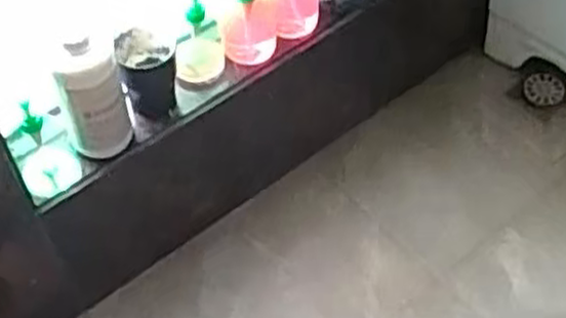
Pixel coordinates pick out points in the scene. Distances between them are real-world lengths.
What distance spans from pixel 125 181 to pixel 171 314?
0.922ft

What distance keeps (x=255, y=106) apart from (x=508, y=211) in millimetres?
469

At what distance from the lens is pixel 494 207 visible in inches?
53.73

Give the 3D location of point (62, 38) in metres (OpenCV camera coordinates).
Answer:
(-0.270, -0.147, 0.968)

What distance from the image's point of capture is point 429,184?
1409 mm

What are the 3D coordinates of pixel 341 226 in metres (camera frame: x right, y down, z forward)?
(0.101, 0.115, 1.397)

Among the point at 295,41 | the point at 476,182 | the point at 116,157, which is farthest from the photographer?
the point at 476,182

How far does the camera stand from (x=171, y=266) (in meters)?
1.393

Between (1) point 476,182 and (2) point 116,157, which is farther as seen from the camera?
(1) point 476,182

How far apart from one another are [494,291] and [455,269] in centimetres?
7.1

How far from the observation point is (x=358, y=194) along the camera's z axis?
56.19 inches

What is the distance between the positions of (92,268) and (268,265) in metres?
0.309

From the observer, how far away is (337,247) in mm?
1379

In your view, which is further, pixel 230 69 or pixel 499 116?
pixel 499 116

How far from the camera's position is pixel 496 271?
1311 millimetres

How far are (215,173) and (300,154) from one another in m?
0.149

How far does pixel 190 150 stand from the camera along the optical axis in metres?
1.194

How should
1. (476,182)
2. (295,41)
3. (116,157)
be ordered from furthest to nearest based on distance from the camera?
1. (476,182)
2. (295,41)
3. (116,157)

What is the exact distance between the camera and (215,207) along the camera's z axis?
1.240 metres

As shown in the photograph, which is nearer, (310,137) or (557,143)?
(310,137)

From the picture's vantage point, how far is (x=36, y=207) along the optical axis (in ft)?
3.555

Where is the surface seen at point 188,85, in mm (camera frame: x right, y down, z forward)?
(-144, -111, 1213)

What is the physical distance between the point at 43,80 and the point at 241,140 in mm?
332
